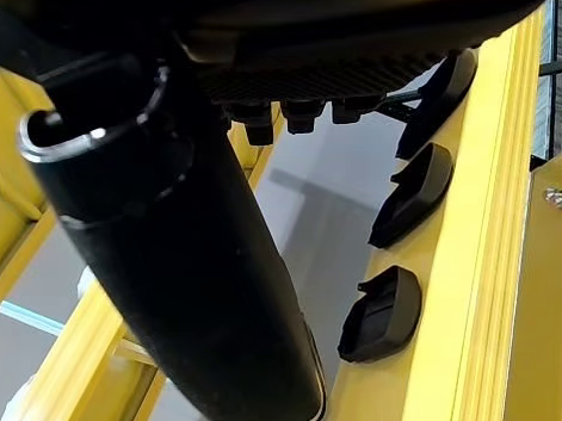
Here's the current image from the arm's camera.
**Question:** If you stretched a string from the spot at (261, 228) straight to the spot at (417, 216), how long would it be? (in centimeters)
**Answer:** 61.1

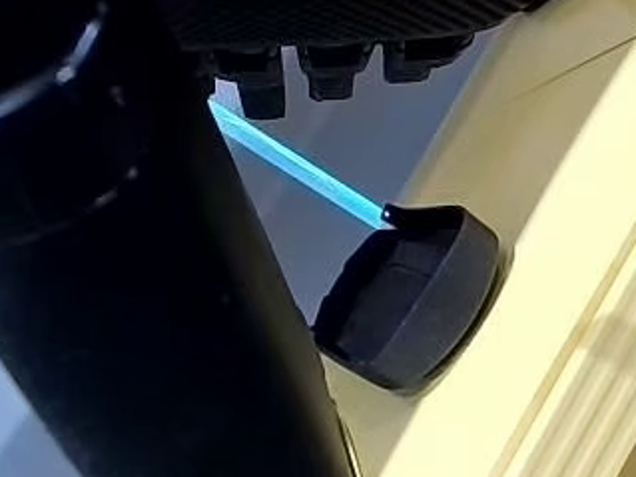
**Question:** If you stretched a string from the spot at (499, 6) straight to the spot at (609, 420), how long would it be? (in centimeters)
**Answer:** 24.0

